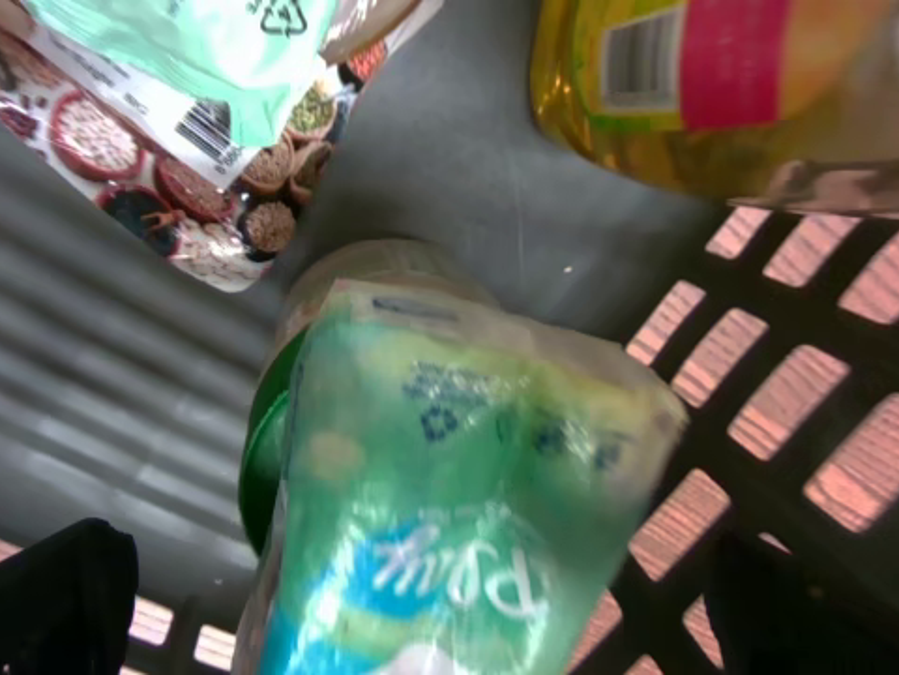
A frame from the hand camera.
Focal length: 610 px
Find: distance between gripper tips and the barcode at (205, 128). Round it.
10 centimetres
To center the pale green bag at (229, 49) on the gripper's axis, what sideways and vertical motion is required? Round it.
3 centimetres to the left, 7 centimetres up
How far back from the lens is the pale green bag at (229, 49)? Round it.
12 centimetres
